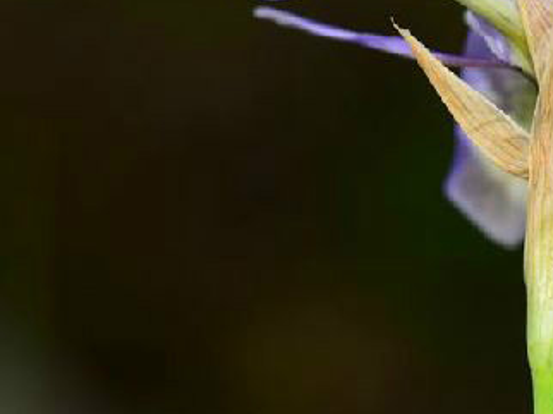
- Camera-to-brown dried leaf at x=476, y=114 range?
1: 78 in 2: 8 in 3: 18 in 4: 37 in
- 2: 8 in
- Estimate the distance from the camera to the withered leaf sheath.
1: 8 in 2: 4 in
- 1: 8 in
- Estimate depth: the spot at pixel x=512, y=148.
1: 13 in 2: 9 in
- 2: 9 in
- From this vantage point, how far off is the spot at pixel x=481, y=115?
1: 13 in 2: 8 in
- 2: 8 in
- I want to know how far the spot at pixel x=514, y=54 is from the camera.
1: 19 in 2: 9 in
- 2: 9 in
